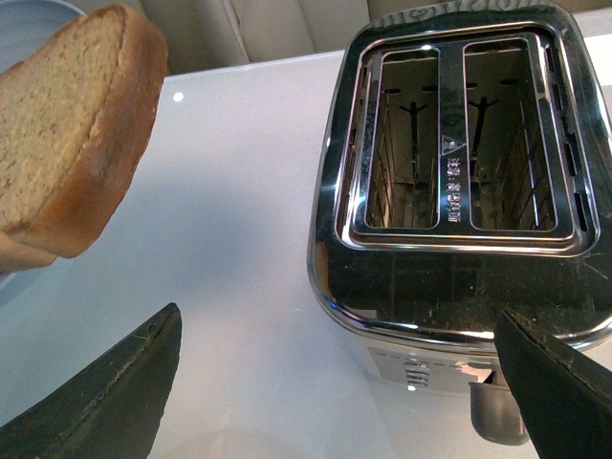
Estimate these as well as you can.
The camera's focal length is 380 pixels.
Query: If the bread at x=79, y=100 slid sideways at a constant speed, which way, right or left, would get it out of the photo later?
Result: Right
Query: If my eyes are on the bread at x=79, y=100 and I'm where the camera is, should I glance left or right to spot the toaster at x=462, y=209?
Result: Right
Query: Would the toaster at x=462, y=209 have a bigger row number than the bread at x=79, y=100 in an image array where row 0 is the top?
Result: Yes
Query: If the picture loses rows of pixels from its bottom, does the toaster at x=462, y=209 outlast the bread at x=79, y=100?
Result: No
